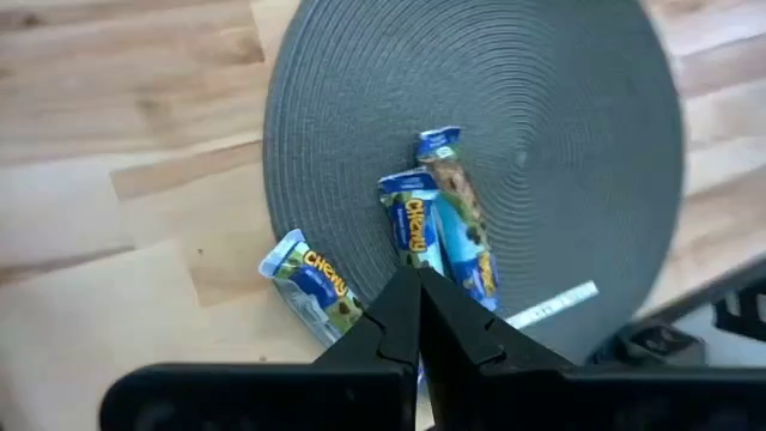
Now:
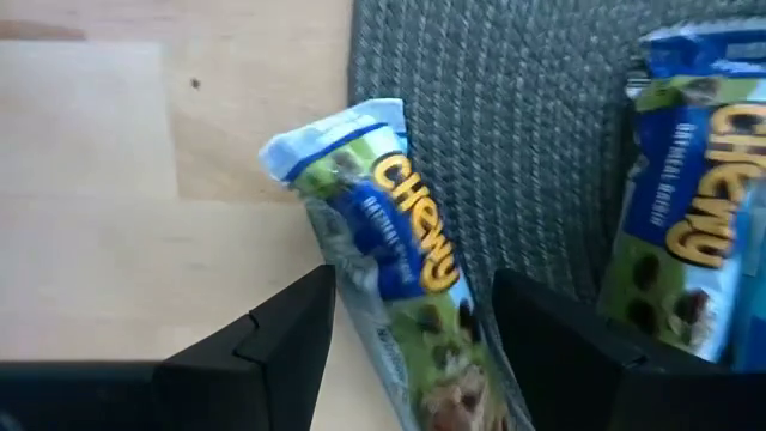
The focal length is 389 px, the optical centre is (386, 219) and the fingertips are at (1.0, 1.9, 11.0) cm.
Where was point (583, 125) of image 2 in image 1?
[371, 215]
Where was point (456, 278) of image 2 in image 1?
[347, 290]
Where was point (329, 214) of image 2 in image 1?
[290, 284]
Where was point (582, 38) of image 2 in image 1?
[358, 186]
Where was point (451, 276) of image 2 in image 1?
[345, 289]
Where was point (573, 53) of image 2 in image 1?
[357, 191]
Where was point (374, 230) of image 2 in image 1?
[312, 282]
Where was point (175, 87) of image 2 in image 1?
[189, 255]
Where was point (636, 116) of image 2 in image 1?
[386, 208]
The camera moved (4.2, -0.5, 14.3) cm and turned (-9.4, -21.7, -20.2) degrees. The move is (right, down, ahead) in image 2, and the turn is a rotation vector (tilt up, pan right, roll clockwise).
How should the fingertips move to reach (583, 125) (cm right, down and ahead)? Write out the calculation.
Same point in image 1: (371, 215)
Lens distortion: small
Without the rotation = (371, 215) rotated by (9.4, 21.7, 20.2) degrees = (536, 171)
Disparity in x = 536 - 583 = -47 px
Pixels from centre = 536 - 386 = 150 px
Depth = (focal length · move right - pixels from centre · move ahead) / disparity = (389 · 4.2 - 150 · 14.3) / (-47) = (1633.8 - 2145) / (-47) = -511.2 / (-47) = 10.9 cm
Right of the camera = (x - centre x) · depth / focal length = (583 - 386) · 10.9 / 389 = 5.5 cm
Down from the camera = (y - centre y) · depth / focal length = (125 - 219) · 10.9 / 389 = -2.6 cm
Offset = (right, down, depth) - fingertips = (5.5, -2.6, 10.9) - (1.0, 1.9, 11.0) = (4.5, -4.5, -0.1) cm
If I closed now, would that point be between the fingertips? no
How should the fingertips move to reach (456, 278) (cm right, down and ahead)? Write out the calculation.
Same point in image 1: (347, 290)
Lens distortion: small
Without the rotation = (347, 290) rotated by (9.4, 21.7, 20.2) degrees = (483, 235)
Disparity in y = 235 - 278 = -43 px
Pixels from centre = 235 - 219 = 16 px
Depth = (focal length · move down - pixels from centre · move ahead) / disparity = (389 · (-0.5) - 16 · 14.3) / (-43) = (-194.5 - 228.8) / (-43) = -423.3 / (-43) = 9.8 cm
Right of the camera = (x - centre x) · depth / focal length = (456 - 386) · 9.8 / 389 = 1.8 cm
Down from the camera = (y - centre y) · depth / focal length = (278 - 219) · 9.8 / 389 = 1.5 cm
Offset = (right, down, depth) - fingertips = (1.8, 1.5, 9.8) - (1.0, 1.9, 11.0) = (0.8, -0.4, -1.2) cm
If I closed now, would that point be between the fingertips? yes
